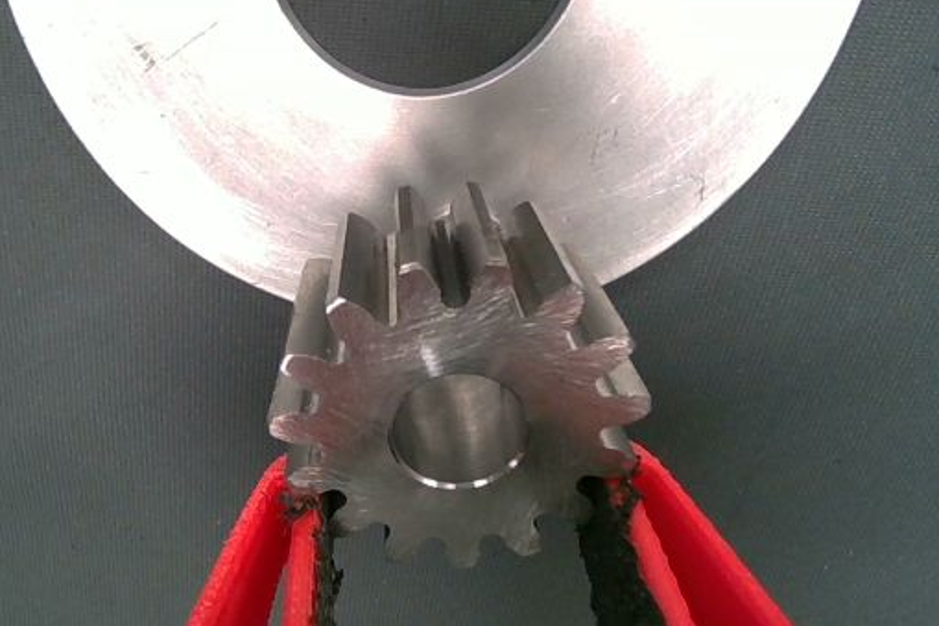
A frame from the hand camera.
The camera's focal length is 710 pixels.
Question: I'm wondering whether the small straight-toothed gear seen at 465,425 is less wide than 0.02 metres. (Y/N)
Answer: N

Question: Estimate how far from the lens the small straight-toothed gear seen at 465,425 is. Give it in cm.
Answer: about 8.2 centimetres

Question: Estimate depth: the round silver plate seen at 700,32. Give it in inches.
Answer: about 4.3 inches

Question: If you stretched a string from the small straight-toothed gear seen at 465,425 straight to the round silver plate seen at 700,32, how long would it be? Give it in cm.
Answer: about 7.3 centimetres

